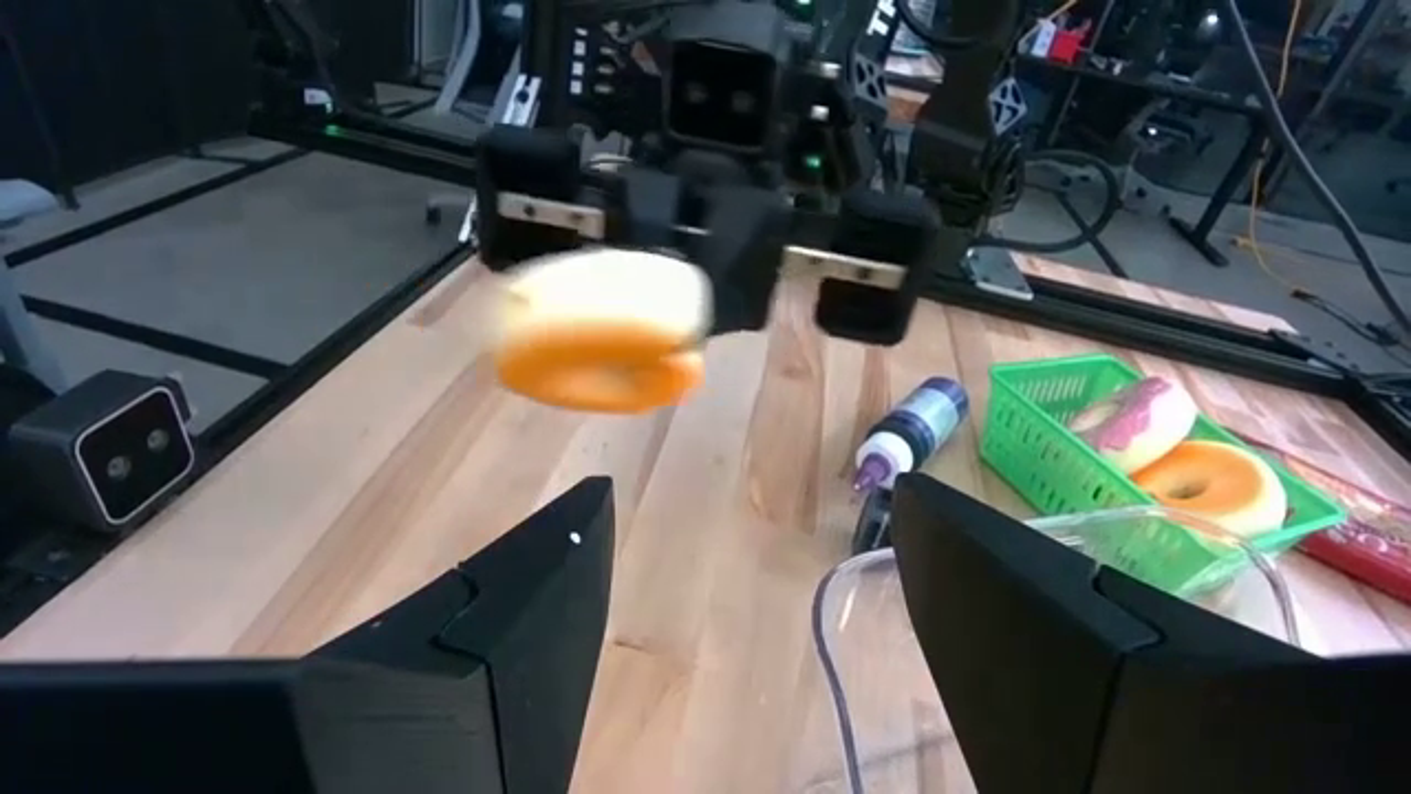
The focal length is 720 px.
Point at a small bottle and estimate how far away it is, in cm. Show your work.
Pixel: (918, 426)
Edges: (889, 416), (925, 457)
Span in the image = sqrt((925 - 889)**2 + (457 - 416)**2) = 55 px
Physical span ~ 3.0 cm
Depth = focal length * physical span / span in the image = 720 * 3.0 / 55 = 39.3 cm
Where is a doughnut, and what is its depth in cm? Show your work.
Pixel: (1134, 422)
Edges: (1094, 449), (1188, 395)
Span in the image = sqrt((1188 - 1094)**2 + (449 - 395)**2) = 108 px
Physical span ~ 5.4 cm
Depth = focal length * physical span / span in the image = 720 * 5.4 / 108 = 36.0 cm
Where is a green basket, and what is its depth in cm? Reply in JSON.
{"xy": [1061, 475], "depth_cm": 37.6}
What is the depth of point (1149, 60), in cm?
352.2
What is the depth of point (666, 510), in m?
0.354
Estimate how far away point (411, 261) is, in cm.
226.7
